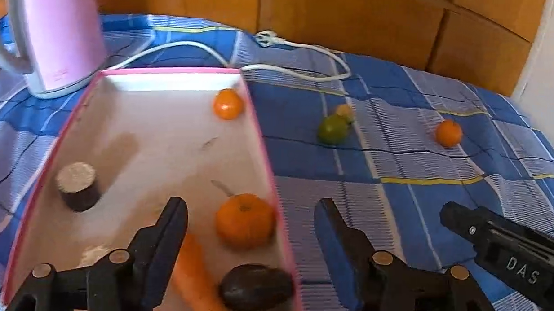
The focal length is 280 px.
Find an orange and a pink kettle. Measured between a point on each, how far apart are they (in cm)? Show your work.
Orange: pixel (245, 219), depth ≈ 17.6 cm
Pink kettle: pixel (53, 19), depth ≈ 26.7 cm
Gap in the image plane ≈ 31.9 cm
Depth gap = 26.7 - 17.6 = 9.1 cm
Straight-line distance = √(gap in the image plane² + depth gap²) = √(31.9² + 9.1²) = 33.2 cm
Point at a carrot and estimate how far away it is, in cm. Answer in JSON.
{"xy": [193, 282], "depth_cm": 13.9}
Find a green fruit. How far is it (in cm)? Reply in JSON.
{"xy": [333, 130], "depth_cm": 28.6}
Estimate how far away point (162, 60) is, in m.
0.42
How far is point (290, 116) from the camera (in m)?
0.33
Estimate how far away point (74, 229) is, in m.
0.18
